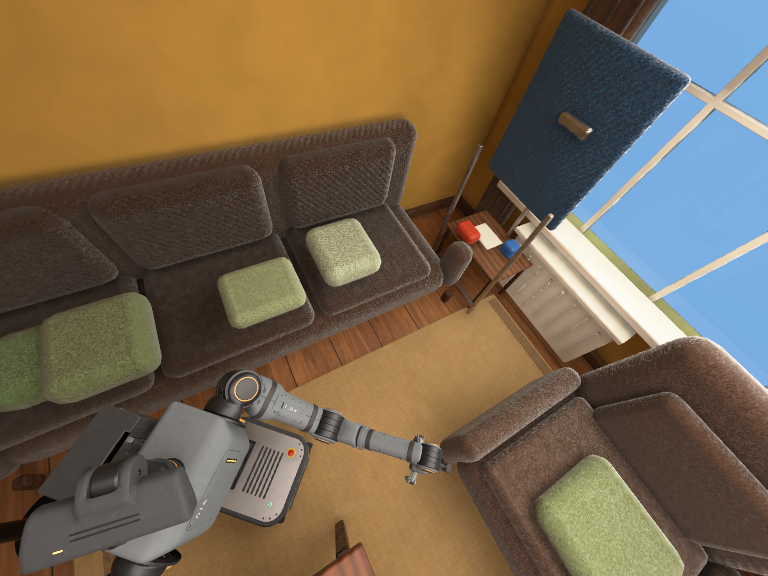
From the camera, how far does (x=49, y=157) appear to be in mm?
1302

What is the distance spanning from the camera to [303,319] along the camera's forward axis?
174.7 centimetres

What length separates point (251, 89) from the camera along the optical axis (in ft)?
4.803

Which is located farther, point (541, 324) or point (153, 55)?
point (541, 324)

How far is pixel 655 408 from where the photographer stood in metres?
1.238

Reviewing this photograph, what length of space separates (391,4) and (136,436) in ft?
6.491

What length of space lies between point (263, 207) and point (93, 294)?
39.93 inches

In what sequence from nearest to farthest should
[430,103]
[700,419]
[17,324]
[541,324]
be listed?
[700,419] → [17,324] → [430,103] → [541,324]

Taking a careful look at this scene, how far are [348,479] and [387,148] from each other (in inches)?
79.24

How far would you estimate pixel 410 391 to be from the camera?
209.5 centimetres

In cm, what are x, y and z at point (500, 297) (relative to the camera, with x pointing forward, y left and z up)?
(264.4, -102.6, -8.4)

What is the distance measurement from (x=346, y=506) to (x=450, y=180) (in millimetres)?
2694

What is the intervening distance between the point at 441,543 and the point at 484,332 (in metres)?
1.390

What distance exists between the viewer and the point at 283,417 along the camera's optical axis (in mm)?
852

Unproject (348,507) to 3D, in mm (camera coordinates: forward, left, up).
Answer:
(1711, 202, -1251)

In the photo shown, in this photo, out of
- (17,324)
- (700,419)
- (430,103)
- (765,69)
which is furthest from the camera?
(430,103)

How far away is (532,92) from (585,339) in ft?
5.196

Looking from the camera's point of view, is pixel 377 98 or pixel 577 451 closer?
pixel 577 451

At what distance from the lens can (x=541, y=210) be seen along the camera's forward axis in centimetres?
174.9

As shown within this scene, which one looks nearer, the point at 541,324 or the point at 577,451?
the point at 577,451

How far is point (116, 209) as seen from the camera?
4.459 ft

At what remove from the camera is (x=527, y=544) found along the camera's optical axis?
1248 millimetres

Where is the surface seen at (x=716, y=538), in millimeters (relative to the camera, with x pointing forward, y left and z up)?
(1202, -1332, -1004)
